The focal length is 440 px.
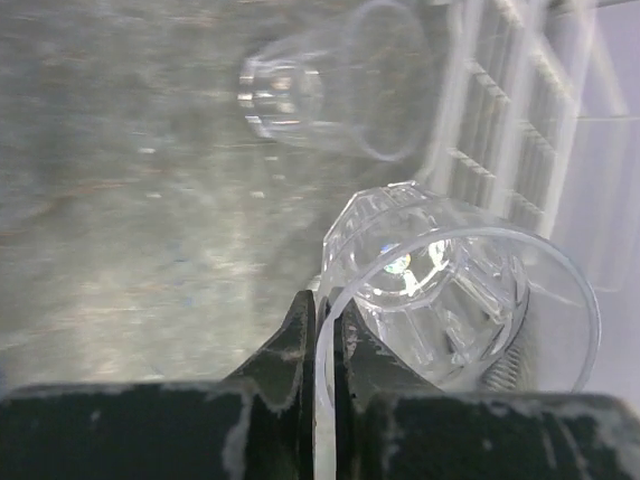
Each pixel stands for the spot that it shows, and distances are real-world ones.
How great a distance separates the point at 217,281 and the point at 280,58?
152 mm

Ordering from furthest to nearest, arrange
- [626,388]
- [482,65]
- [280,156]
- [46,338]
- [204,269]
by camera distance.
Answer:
[626,388]
[482,65]
[280,156]
[204,269]
[46,338]

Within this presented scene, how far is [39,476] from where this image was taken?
0.100 ft

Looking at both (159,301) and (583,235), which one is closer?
(159,301)

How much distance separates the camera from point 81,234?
217 mm

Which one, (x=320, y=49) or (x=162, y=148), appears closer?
(x=162, y=148)

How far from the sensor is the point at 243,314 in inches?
11.78

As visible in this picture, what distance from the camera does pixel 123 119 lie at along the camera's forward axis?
0.223m

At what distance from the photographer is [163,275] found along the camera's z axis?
0.828 feet

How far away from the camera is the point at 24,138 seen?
0.635 ft

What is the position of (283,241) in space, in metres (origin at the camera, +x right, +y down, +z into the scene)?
(-0.026, 0.001, 0.316)

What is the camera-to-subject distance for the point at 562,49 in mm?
723

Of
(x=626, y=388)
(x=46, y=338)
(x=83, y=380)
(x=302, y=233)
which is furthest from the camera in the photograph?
(x=626, y=388)

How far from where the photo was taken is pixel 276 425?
4.6 centimetres

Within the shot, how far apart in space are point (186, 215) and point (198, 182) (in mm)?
21

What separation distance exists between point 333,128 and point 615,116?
2.039 ft

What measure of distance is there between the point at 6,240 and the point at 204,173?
104mm

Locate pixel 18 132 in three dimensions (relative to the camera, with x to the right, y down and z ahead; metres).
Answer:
(-0.132, -0.047, 0.192)

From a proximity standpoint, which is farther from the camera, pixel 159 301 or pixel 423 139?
pixel 423 139

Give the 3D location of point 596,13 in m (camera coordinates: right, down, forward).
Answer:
(0.459, -0.375, 0.700)

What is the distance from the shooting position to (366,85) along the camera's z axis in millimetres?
358

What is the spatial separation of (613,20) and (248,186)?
73.3cm

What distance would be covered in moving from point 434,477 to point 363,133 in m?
0.353
